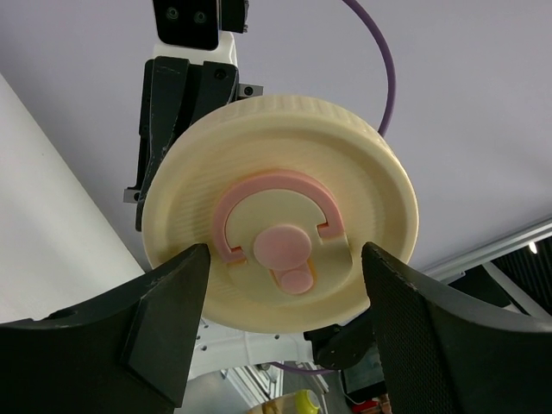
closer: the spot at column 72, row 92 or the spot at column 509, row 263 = the spot at column 72, row 92
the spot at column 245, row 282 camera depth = 6 inches
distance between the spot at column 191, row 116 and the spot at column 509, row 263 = 167 inches
